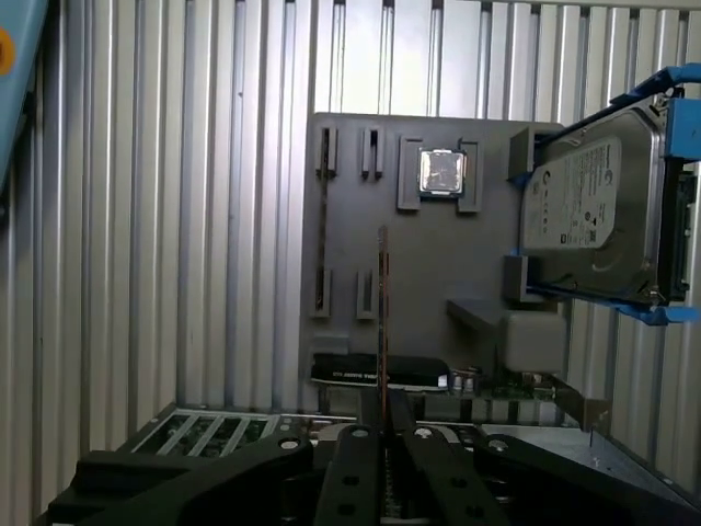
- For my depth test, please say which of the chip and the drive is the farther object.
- The chip
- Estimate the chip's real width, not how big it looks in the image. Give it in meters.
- 0.035m
